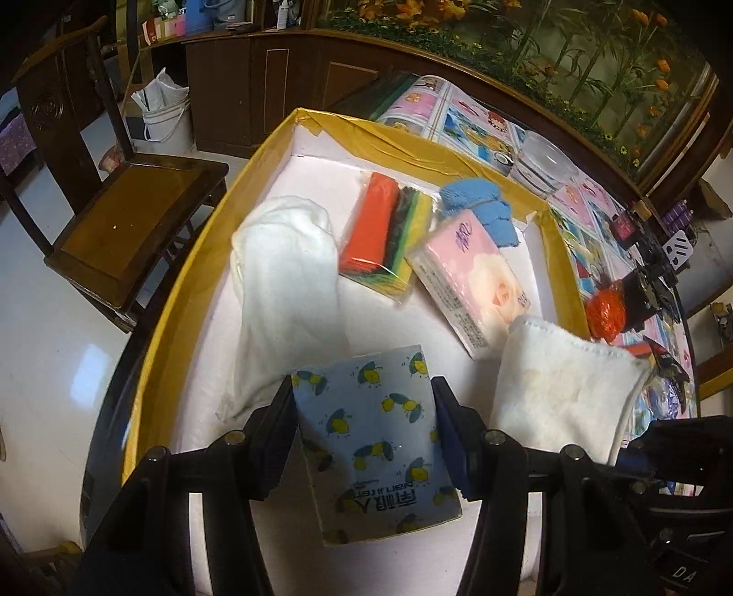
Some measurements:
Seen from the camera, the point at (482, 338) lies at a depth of 15 cm.
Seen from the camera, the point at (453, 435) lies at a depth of 8 cm.
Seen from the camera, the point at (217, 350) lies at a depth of 12 cm.
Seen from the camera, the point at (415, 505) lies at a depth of 8 cm.
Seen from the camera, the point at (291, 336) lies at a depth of 12 cm.
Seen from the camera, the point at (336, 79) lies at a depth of 98 cm.
